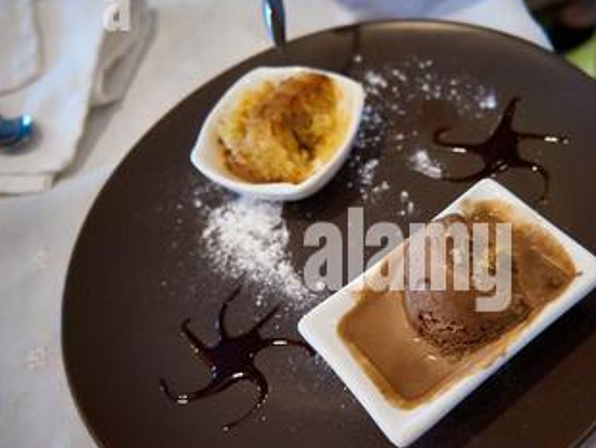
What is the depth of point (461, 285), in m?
0.364
